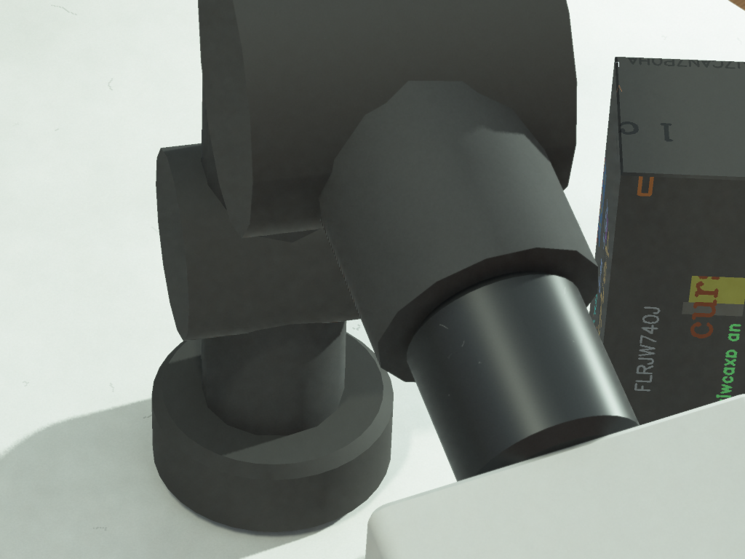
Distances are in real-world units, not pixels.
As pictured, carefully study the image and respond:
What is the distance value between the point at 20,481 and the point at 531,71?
53.0cm

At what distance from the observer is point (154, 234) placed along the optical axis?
1315 mm

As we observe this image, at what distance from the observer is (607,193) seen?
1.089 meters

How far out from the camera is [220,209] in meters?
1.110

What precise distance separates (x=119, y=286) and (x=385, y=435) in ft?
0.511

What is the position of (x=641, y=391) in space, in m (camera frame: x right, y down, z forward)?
(0.092, 0.038, 1.093)

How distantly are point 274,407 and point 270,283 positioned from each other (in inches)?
2.69

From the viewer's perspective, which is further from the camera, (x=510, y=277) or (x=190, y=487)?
(x=190, y=487)

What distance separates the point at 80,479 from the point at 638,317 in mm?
249

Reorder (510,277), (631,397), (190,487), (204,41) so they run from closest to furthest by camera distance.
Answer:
(510,277)
(204,41)
(631,397)
(190,487)

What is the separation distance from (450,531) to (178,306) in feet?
1.593

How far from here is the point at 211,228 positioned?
110.8cm

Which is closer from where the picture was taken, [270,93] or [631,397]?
[270,93]

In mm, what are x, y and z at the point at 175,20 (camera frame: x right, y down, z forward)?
(-88, -116, 1427)

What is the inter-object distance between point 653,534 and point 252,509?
51.9 centimetres

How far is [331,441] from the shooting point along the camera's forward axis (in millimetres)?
1175

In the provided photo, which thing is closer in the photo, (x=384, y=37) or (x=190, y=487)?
(x=384, y=37)

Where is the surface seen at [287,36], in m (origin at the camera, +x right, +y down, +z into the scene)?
(-0.019, -0.054, 0.707)

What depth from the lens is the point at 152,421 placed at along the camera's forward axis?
120.2 cm

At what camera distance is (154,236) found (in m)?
1.314

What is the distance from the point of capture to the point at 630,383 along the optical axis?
1.090 metres

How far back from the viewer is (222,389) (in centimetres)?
117.1

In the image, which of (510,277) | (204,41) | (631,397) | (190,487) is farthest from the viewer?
(190,487)
